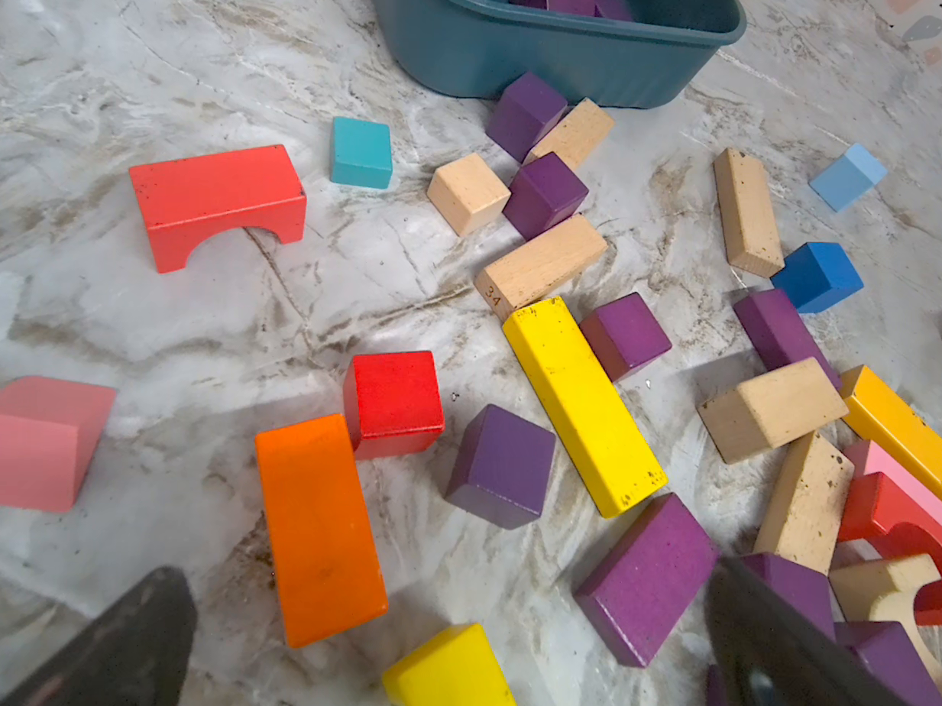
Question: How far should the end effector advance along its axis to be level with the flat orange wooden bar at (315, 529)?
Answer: 1.8 inches

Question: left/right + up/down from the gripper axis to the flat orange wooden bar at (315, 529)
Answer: 1.6 inches to the left, then 1.6 inches down

